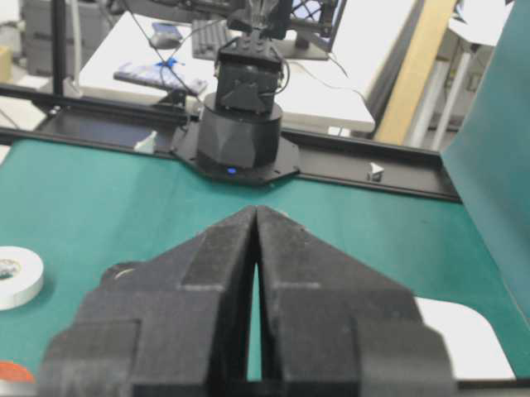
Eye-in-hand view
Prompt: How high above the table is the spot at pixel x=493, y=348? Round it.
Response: 4 cm

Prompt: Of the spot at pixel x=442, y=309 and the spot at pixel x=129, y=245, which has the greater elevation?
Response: The spot at pixel x=442, y=309

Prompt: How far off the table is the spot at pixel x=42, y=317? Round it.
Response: 0 cm

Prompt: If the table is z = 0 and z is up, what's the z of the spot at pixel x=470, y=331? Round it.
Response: 3 cm

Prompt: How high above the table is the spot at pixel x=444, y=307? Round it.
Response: 4 cm

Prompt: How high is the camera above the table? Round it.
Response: 38 cm

